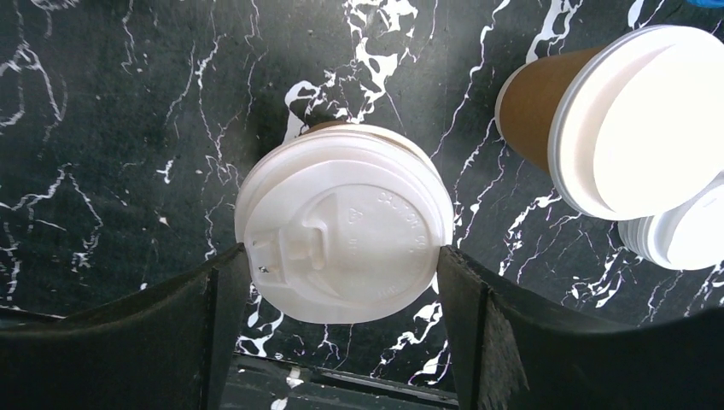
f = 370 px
I need to know whether the white lid at x=342, y=218 is less than 3 cm from the hand's fingertips.
yes

